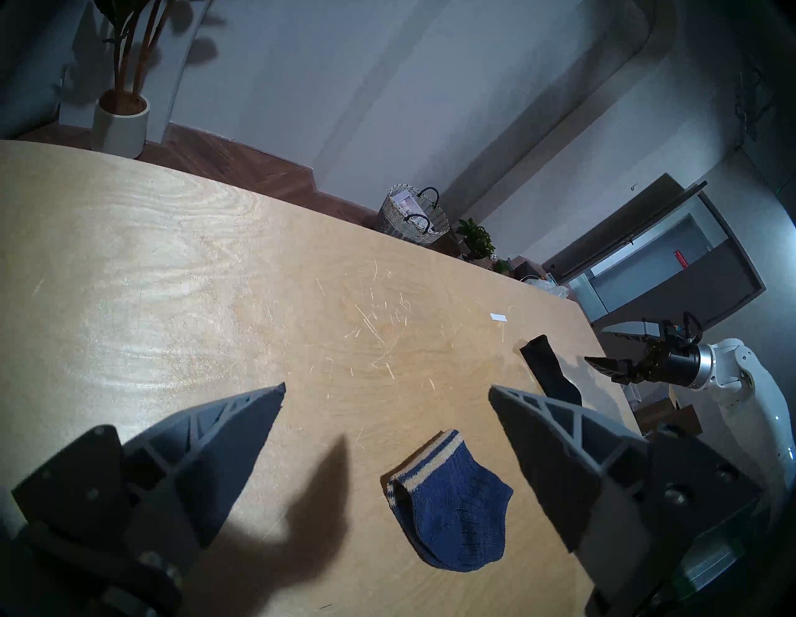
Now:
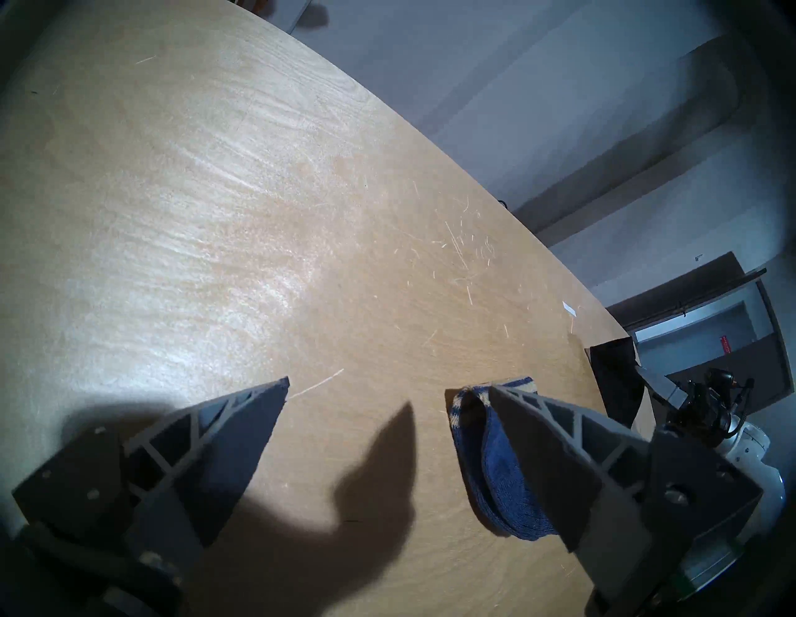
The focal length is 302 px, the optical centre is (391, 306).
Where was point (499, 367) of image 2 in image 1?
[428, 425]
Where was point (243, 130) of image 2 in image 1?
[144, 327]
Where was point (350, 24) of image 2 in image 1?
[239, 47]
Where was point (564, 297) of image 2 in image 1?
[492, 307]
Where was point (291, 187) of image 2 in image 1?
[201, 365]
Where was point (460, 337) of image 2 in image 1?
[387, 419]
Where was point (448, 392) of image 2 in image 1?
[382, 479]
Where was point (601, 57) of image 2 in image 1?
[497, 24]
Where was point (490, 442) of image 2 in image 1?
[419, 515]
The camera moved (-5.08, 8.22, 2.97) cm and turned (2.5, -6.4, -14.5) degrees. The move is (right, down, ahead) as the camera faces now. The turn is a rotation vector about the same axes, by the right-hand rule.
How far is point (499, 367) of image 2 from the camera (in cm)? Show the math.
Match in image 1: (428, 425)
Lens distortion: small
Without the rotation = (428, 425) rotated by (-2.5, 6.4, 14.5) degrees = (429, 452)
Disparity in y = 452 − 367 = 85 px
Pixels from centre = 452 − 306 = 146 px
Depth = (focal length × move down − pixels from centre × move ahead) / disparity = (302 × 8.22 − 146 × 2.97) / 85 = (2482.44 − 433.62) / 85 = 2048.82 / 85 = 24.1 cm
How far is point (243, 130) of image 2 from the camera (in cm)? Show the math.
Match in image 1: (144, 327)
Lens distortion: too large to triangulate
Estimated depth ≈ 15.6 cm
